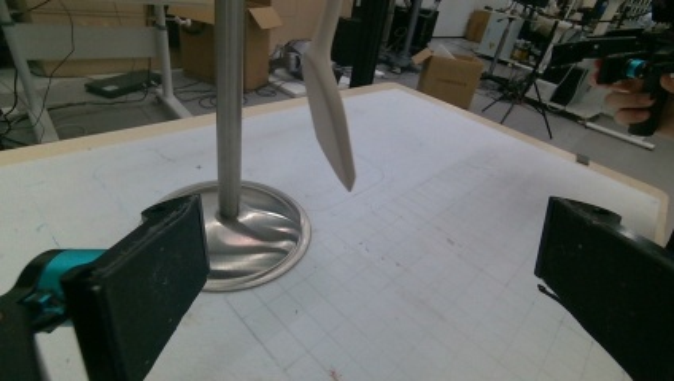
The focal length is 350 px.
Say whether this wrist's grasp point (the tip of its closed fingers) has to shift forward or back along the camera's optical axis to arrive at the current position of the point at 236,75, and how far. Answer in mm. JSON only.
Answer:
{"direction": "forward", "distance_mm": 126}

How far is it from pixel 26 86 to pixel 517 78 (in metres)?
3.769

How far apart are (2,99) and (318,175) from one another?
204.7cm

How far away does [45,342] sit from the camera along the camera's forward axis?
0.687 ft

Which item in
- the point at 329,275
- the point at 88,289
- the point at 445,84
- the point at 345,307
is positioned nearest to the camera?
the point at 88,289

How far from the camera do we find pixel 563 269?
77 millimetres

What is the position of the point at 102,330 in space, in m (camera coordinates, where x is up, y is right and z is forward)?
(-0.022, -0.037, 0.054)

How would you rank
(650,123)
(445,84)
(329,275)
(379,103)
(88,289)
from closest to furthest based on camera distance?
(88,289) → (329,275) → (650,123) → (379,103) → (445,84)

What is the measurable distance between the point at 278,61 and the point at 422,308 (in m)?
2.715

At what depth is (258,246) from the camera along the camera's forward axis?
297mm

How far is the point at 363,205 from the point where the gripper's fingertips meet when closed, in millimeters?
268

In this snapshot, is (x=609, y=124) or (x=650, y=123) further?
(x=609, y=124)

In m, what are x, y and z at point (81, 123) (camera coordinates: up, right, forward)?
(0.330, -1.246, 1.668)

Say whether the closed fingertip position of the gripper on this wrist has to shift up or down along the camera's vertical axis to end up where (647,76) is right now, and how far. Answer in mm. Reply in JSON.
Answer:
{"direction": "up", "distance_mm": 121}

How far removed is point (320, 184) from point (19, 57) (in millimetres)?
1774

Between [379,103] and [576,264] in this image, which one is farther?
[379,103]

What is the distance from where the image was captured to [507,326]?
275 millimetres

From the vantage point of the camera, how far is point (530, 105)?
3.219 meters

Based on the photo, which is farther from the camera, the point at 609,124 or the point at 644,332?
the point at 609,124

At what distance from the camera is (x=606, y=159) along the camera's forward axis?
2.448m

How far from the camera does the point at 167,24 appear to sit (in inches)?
86.36

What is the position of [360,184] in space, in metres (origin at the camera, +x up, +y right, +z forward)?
(0.007, 0.027, 0.415)

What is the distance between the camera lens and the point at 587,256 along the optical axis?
71 millimetres

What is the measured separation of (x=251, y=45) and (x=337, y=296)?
7.286ft

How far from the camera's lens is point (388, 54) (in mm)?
3549

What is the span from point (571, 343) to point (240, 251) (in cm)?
27.6

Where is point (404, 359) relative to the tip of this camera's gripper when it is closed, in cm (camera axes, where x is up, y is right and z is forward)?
(-11.0, 3.7, 12.4)
